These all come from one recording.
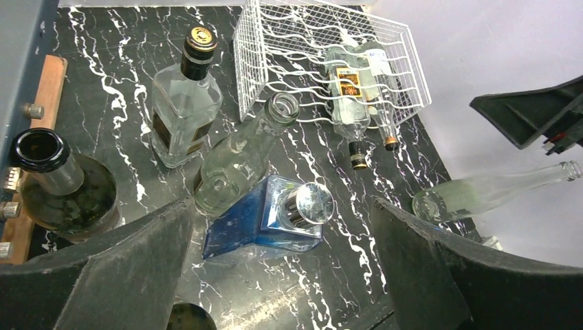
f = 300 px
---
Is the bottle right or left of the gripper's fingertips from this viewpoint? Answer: left
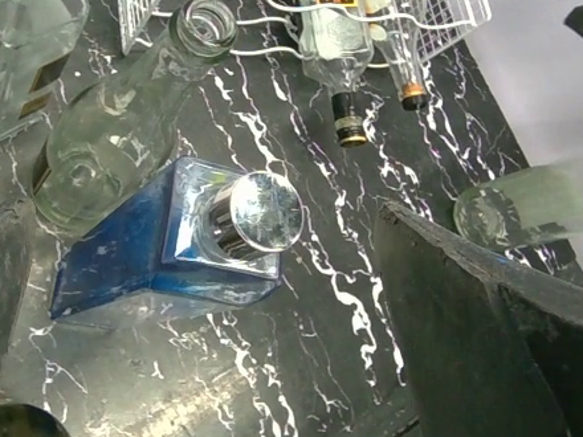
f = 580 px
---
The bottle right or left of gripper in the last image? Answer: left
